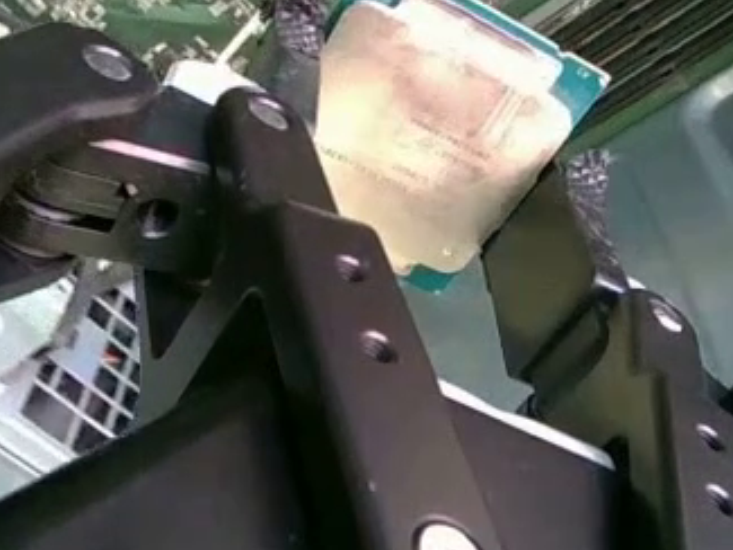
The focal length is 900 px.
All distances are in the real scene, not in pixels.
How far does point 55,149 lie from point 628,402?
69mm

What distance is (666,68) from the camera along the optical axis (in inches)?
11.55

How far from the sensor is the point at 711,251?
9.93 inches

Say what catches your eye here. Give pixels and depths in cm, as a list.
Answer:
- cpu (452, 125): 14.4 cm

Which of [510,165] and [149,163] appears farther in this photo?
[510,165]

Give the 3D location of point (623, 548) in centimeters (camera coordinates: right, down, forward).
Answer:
(2.4, 2.5, 8.6)

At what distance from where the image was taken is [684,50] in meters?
0.289

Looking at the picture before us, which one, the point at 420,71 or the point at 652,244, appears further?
the point at 652,244

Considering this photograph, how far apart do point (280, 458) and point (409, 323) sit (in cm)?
1.9

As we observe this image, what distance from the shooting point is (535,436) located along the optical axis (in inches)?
3.68

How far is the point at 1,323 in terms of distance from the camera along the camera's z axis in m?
0.262

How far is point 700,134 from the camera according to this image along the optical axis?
28.9cm

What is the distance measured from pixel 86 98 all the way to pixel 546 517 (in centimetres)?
6.3

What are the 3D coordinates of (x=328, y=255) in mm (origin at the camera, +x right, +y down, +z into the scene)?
(-4, -2, 87)

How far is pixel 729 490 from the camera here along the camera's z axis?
3.54 inches

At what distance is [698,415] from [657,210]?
18.9cm

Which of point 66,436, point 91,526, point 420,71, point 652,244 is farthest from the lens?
point 66,436

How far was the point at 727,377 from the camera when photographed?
0.222 metres
